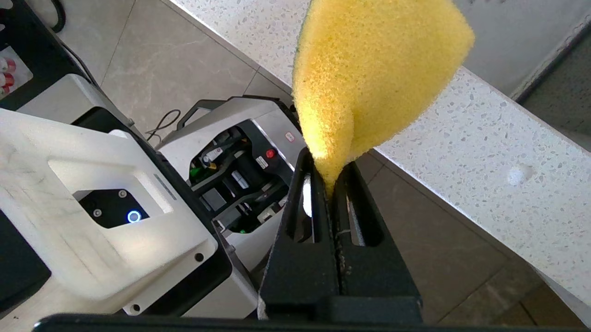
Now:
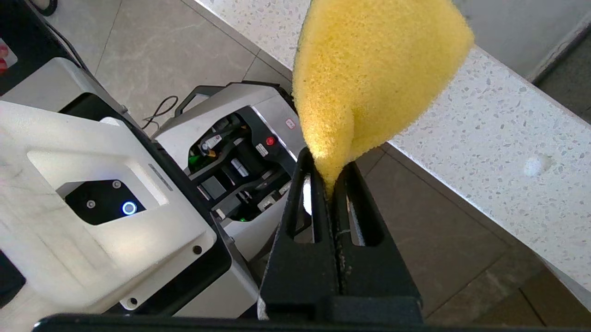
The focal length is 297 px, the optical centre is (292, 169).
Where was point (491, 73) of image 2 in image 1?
[474, 89]
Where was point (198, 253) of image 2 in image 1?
[200, 260]
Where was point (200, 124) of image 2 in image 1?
[202, 137]
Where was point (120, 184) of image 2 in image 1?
[126, 194]
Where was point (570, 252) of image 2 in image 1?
[554, 257]
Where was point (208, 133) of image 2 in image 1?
[209, 146]
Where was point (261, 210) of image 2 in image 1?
[261, 222]
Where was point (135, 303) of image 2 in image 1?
[137, 310]
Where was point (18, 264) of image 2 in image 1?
[44, 259]
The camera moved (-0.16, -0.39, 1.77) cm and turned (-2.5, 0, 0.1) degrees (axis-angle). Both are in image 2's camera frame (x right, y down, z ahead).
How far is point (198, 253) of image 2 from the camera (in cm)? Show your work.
Same point in image 1: (200, 260)
Lens distortion: small
With the camera's turn undone = (200, 260) rotated by (2.5, 0, -0.1) degrees = (201, 246)
Disparity in y = 246 - 253 = -7 px, too small to triangulate
Depth: about 38.0 cm
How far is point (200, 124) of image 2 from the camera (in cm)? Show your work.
Same point in image 1: (202, 137)
Lens distortion: small
With the camera's turn undone = (202, 137) rotated by (2.5, 0, -0.1) degrees = (201, 124)
Disparity in x = 201 - 200 = 1 px, too small to triangulate
Depth: about 123.9 cm
